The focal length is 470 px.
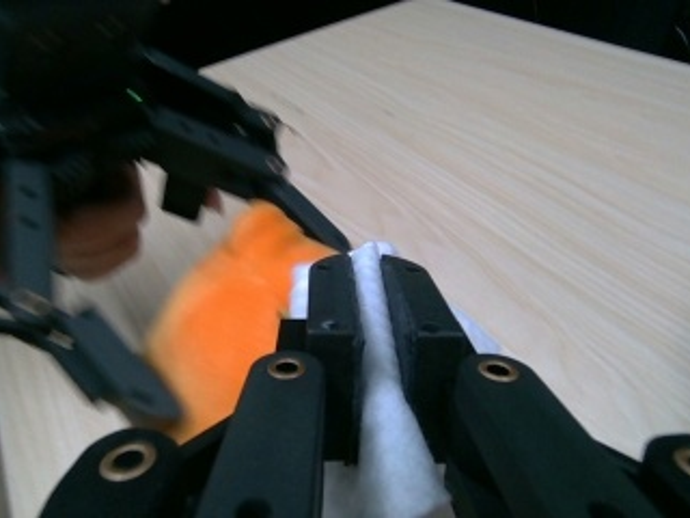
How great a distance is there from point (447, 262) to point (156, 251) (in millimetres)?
188

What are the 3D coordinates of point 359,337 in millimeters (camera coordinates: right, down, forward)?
(2, 13, 77)

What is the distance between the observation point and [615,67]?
0.46 m

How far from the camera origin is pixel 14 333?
0.12 meters

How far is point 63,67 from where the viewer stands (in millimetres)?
138

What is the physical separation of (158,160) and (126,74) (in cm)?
3.0

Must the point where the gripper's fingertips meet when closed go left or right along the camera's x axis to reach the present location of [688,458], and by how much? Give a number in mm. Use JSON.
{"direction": "right", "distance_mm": 38}

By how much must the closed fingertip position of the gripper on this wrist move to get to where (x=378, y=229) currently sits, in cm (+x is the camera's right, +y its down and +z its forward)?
(2.0, -2.6, 19.7)

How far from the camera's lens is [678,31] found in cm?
143.0

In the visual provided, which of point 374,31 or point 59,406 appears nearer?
point 59,406

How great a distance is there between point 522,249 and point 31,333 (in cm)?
25.6

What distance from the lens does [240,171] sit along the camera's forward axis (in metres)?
0.17

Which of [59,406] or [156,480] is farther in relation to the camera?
[59,406]

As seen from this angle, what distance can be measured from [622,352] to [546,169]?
0.16m

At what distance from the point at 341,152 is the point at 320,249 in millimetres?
233

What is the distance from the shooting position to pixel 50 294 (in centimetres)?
11.6

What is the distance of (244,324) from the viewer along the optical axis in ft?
0.38

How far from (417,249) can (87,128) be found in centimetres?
19.9

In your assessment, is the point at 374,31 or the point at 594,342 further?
the point at 374,31

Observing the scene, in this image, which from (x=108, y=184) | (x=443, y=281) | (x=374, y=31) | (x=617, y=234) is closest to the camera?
(x=108, y=184)

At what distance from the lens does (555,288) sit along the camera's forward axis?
0.874 feet

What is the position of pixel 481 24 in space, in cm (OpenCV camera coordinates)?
(16.0, -27.4, 55.7)

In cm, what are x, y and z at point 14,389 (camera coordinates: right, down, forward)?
(-17.2, 6.8, 23.2)

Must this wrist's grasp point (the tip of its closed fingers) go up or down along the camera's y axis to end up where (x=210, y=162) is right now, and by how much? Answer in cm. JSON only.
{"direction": "up", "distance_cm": 4.0}

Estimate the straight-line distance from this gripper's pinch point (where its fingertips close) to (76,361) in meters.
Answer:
0.07

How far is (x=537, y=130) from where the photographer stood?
38.4 centimetres

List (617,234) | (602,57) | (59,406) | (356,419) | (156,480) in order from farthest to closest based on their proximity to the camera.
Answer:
(602,57)
(617,234)
(59,406)
(356,419)
(156,480)
